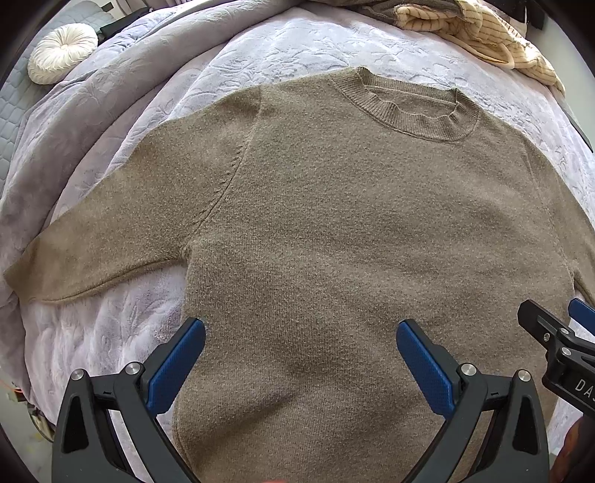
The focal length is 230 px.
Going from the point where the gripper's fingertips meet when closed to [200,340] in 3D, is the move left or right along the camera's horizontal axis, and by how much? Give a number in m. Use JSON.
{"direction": "left", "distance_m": 0.048}

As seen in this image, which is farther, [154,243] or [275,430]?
[154,243]

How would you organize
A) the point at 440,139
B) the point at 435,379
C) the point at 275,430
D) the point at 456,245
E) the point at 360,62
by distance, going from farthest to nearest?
1. the point at 360,62
2. the point at 440,139
3. the point at 456,245
4. the point at 275,430
5. the point at 435,379

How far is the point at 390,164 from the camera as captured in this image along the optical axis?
0.586 feet

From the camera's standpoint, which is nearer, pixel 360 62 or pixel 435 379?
pixel 435 379

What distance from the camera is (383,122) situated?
18.7 centimetres

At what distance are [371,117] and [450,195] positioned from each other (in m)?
0.106

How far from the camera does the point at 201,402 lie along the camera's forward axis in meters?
0.145

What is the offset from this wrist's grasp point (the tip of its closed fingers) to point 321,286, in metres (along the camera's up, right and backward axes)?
(0.012, 0.016, -0.030)

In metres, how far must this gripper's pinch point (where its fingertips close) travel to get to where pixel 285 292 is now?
0.033

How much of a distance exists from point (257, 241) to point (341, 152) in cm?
10.5

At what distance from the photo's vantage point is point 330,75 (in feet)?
0.636

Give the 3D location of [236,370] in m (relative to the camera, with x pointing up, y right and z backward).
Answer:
(-0.086, -0.046, -0.150)

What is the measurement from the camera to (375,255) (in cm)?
16.3

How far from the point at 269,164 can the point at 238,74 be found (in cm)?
17.1

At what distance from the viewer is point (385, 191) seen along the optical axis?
0.569 feet

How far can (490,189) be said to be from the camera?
0.542 feet

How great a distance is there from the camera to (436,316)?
0.482 ft

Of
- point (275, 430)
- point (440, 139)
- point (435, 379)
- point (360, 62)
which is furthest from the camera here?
point (360, 62)

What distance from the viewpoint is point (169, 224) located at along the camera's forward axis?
7.12 inches

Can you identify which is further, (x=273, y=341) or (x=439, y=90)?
(x=439, y=90)

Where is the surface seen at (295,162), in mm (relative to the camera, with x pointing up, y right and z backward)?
(77, -3, -183)

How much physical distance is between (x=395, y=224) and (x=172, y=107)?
1.005ft

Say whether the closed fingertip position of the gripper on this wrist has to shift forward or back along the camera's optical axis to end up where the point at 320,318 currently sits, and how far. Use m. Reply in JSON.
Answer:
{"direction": "forward", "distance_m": 0.025}

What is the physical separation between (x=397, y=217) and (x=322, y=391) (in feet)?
0.468

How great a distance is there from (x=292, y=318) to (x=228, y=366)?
0.203 feet

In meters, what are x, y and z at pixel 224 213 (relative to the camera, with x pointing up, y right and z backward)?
(0.033, -0.060, -0.179)
